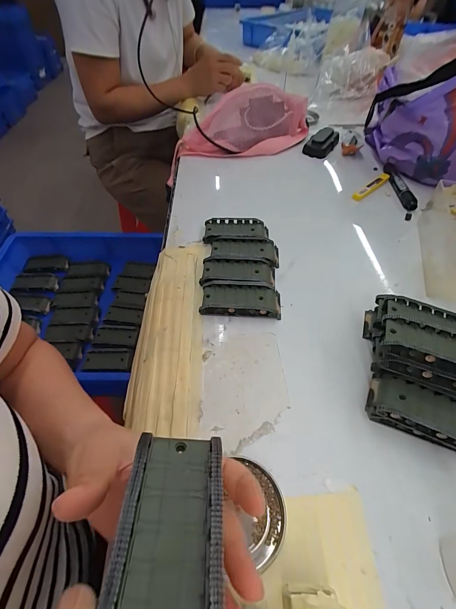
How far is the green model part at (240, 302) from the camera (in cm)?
37.2
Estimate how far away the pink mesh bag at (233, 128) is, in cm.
62.1
